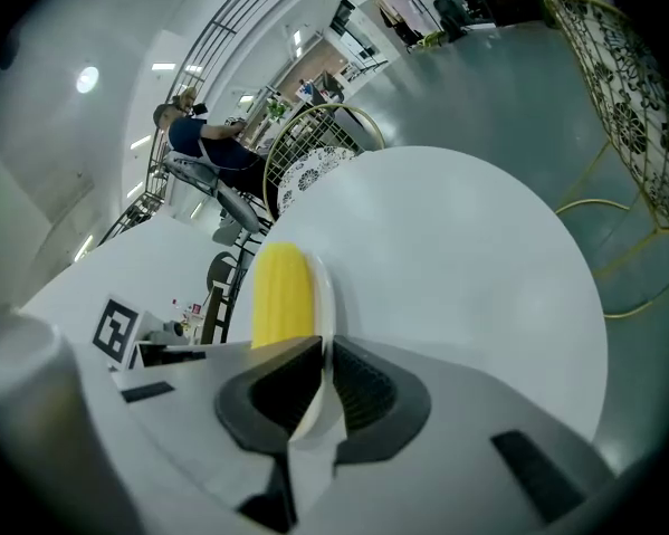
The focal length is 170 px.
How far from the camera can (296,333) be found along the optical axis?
12.4 centimetres

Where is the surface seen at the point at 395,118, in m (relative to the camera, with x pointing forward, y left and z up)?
(1.473, -0.716, 1.685)

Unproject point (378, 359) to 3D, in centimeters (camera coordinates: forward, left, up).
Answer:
(7.7, -2.2, -4.5)

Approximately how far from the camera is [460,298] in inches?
3.23

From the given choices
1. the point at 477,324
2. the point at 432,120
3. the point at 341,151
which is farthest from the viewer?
the point at 432,120

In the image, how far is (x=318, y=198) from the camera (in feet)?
0.791

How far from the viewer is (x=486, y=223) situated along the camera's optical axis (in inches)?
3.12

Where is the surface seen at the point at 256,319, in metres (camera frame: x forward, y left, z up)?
(0.133, 0.066, -0.045)

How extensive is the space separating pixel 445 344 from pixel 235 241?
2.241m

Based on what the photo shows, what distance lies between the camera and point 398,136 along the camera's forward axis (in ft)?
4.532

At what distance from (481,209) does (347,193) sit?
14.5 centimetres

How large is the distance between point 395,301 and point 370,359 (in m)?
0.049

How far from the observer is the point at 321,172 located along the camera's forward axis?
62.0 cm

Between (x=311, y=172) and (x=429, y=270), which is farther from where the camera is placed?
(x=311, y=172)

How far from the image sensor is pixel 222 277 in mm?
1905

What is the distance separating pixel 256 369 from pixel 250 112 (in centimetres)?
495.2

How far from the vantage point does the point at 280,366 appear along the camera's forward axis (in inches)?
2.69

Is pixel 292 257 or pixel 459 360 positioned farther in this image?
pixel 292 257

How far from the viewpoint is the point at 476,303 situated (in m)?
0.075

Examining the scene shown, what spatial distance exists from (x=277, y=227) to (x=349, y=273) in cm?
23.3

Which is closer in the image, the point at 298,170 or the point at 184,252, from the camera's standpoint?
the point at 298,170

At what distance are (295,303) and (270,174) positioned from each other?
2.537 feet

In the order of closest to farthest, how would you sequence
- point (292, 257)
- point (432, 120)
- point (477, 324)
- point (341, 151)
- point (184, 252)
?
point (477, 324) → point (292, 257) → point (341, 151) → point (432, 120) → point (184, 252)
